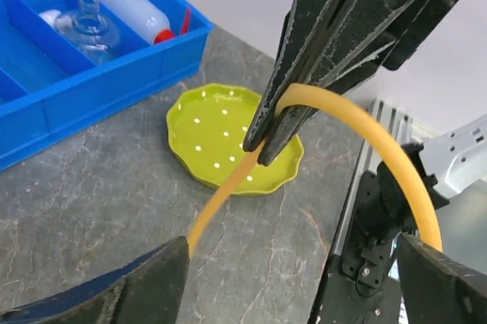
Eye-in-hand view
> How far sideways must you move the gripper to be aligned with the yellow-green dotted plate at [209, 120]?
Left: 12.3 cm
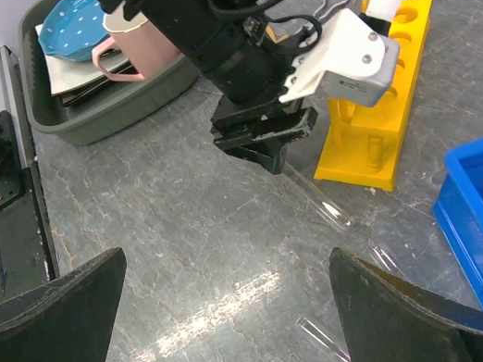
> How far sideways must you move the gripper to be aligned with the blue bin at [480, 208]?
Right: 17.1 cm
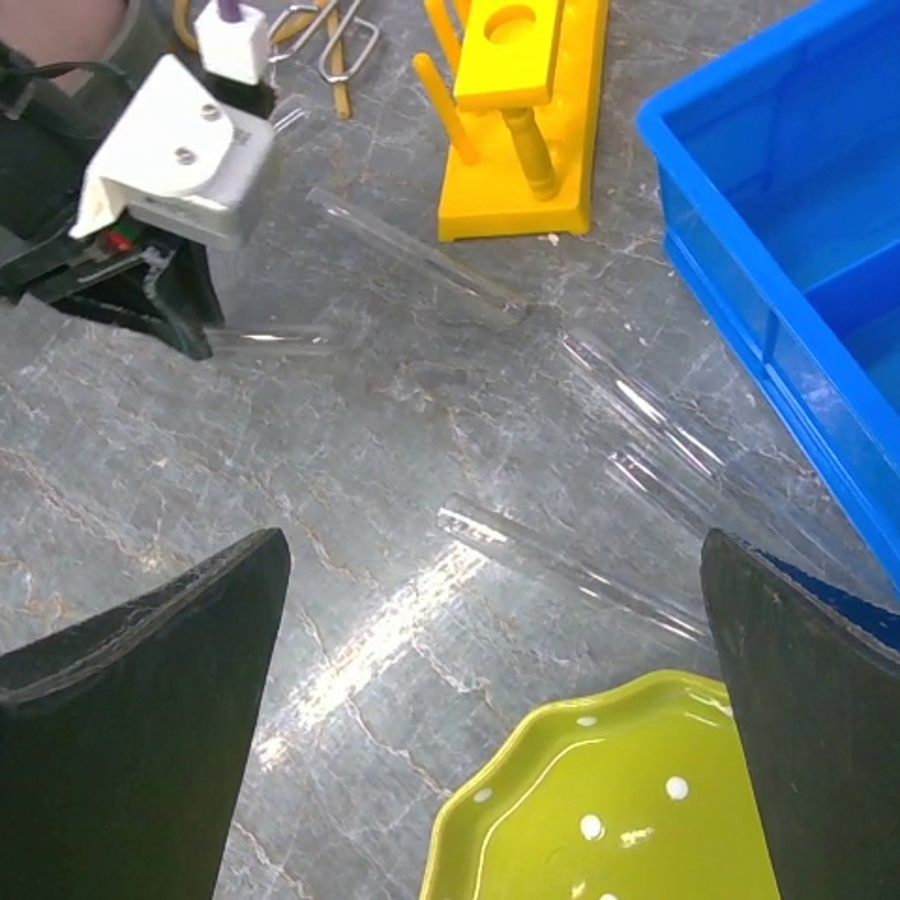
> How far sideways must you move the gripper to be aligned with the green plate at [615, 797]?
Right: 4.3 cm
